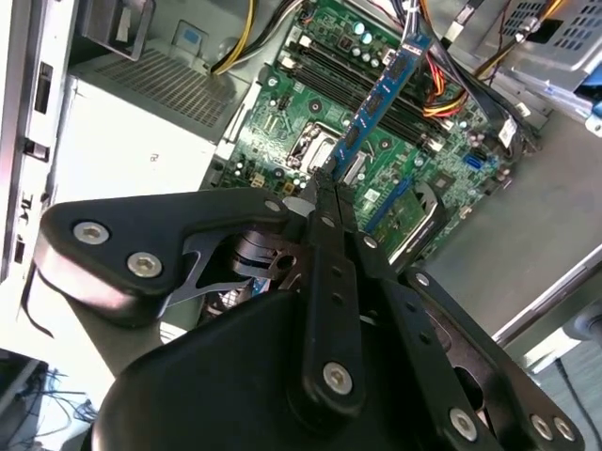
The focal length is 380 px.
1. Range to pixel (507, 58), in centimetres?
26.3 centimetres
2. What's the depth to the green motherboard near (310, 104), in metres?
0.333 metres
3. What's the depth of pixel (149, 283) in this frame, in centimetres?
7.0 centimetres
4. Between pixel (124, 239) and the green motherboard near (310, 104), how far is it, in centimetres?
28.3 centimetres
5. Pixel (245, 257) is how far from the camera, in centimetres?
11.0 centimetres
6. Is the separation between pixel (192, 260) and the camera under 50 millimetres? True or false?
false
